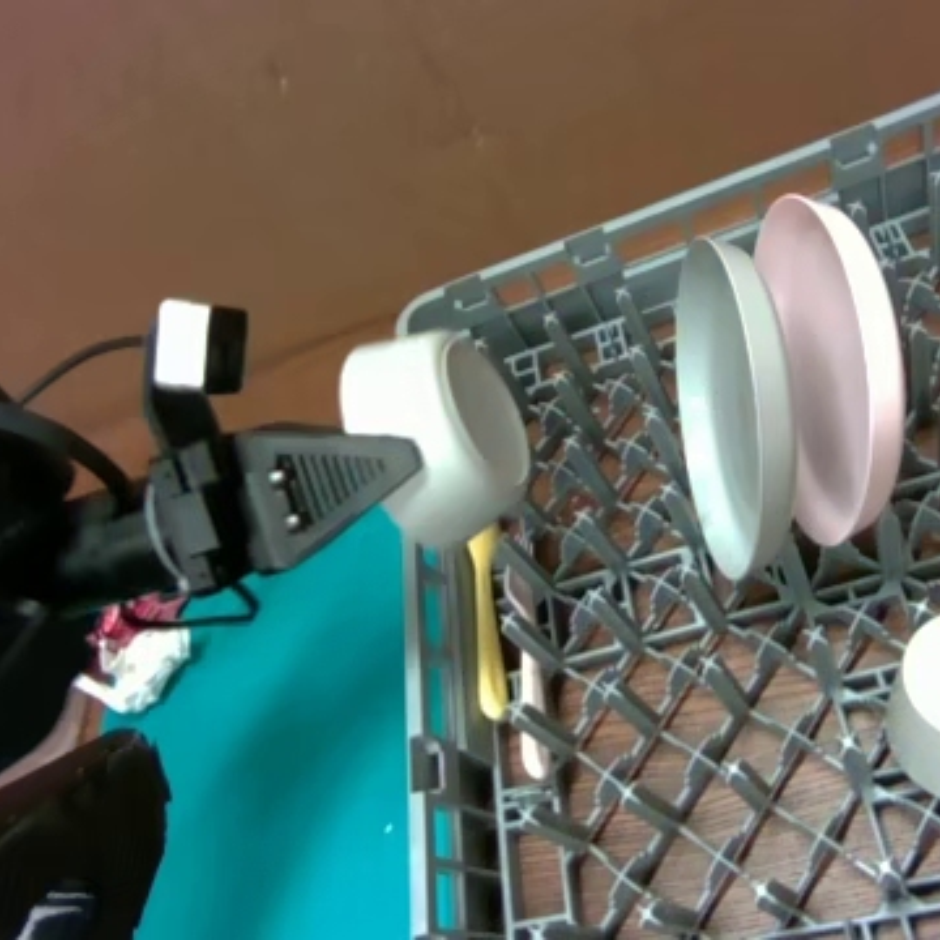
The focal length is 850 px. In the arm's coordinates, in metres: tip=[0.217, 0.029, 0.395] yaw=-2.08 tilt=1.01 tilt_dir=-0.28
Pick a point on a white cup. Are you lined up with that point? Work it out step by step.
White cup: pixel (424, 392)
Where the gripper would land if lowered vertically: (841, 926)
Error right in the picture: about -0.140 m
Error up in the picture: about 0.215 m
Picture right, in the arm's axes = (cos(yaw), sin(yaw)) = (cos(-2.08), sin(-2.08)) = (-0.487, -0.873)
Picture up, in the arm's axes = (-sin(yaw), cos(yaw)) = (0.873, -0.487)
Move = error right * picture right + error up * picture up = -0.140 * (-0.487, -0.873) + 0.215 * (0.873, -0.487) = (0.256, 0.018) m
New position = tip + move = (0.217, 0.029) + (0.256, 0.018) = (0.473, 0.047) m
Distance to move = sqrt(0.256^2 + 0.018^2) = 0.257 m
Lined up (within 0.02 m)? 0.257 >= 0.02, so no
